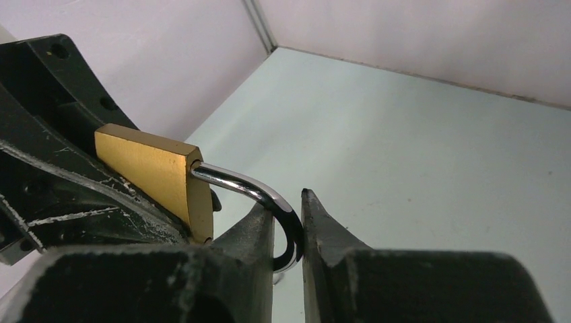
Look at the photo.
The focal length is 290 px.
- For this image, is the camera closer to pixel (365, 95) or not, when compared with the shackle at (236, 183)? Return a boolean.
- false
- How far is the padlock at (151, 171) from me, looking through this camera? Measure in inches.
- 5.2 inches
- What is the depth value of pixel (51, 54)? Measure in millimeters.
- 146 millimeters
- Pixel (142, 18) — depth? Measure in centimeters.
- 61.7 centimeters
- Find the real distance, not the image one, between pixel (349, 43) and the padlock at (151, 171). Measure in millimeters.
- 592 millimeters
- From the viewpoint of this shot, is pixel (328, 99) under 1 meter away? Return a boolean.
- true
